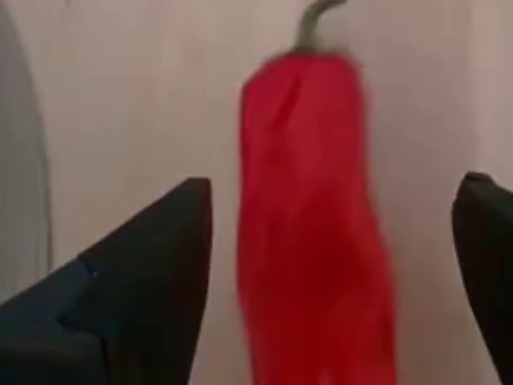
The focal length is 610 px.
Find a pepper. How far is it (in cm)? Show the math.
Position in the image: (316, 275)
Endpoints: (239, 226), (376, 214)
Size in pixels = √((376 − 239)² + (226 − 214)²) = 138 px
Real size ≈ 3.0 cm
Depth = focal length × real size ÷ size in pixels = 610 × 3.0 ÷ 138 = 13.3 cm
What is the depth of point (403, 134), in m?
0.16
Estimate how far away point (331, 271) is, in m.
0.12
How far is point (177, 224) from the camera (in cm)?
8.3
